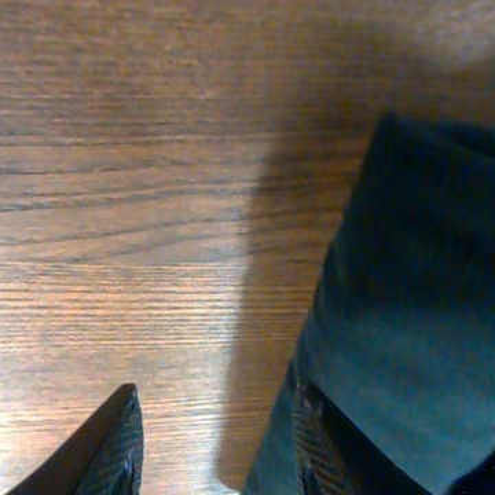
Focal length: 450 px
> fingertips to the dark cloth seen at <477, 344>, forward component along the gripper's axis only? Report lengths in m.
0.014 m
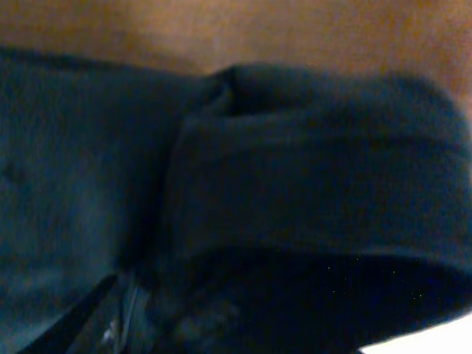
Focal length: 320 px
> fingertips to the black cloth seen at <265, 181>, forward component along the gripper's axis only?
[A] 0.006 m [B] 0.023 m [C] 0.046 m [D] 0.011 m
C
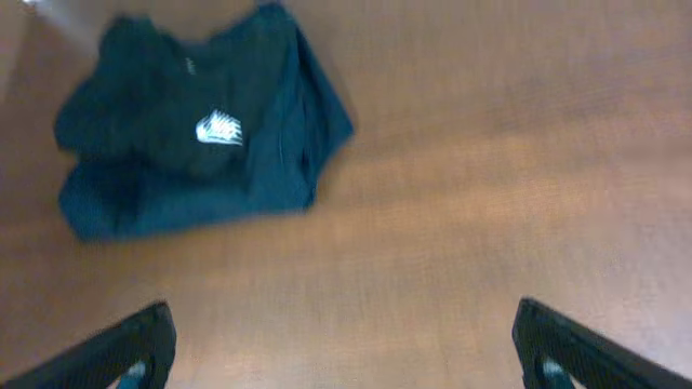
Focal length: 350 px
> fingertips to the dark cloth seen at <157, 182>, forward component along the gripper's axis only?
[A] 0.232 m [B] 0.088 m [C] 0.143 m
A
